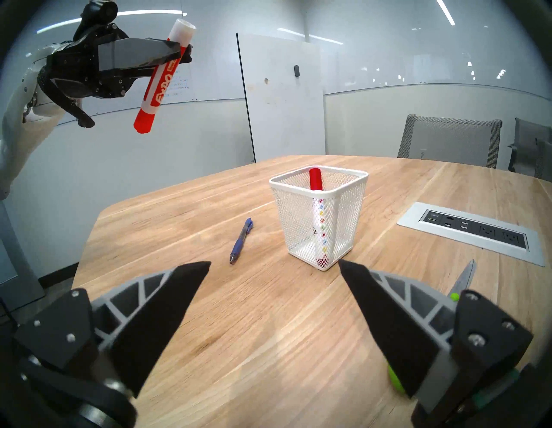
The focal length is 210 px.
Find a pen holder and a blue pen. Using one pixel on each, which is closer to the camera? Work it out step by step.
Pen holder: pixel (320, 224), depth: about 22.6 cm
Blue pen: pixel (240, 240), depth: about 33.8 cm
Depths: 22.6 < 33.8
Closer: pen holder
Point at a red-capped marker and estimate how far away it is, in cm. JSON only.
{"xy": [315, 179], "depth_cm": 29.6}
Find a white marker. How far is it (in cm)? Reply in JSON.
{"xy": [163, 77], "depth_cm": 16.5}
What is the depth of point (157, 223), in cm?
47.1
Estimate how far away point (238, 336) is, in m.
0.19
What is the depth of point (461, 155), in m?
0.76
